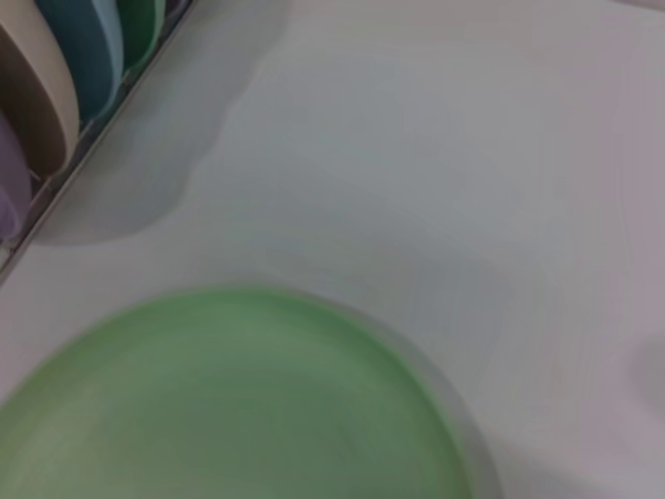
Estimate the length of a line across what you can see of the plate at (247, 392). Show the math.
Real size ≈ 16.3 cm
Opposite edges: (16, 393), (427, 393)
Size in pixels = 427 - 16 = 411 px
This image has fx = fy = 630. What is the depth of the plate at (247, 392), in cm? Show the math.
Depth = focal length * real size / size in pixels = 630 * 16.3 / 411 = 25.0 cm
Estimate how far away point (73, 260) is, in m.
0.293
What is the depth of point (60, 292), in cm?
28.7
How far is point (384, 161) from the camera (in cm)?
29.5
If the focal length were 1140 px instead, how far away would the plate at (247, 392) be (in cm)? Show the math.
Depth = focal length * real size / size in pixels = 1140 * 16.3 / 411 = 45.2 cm
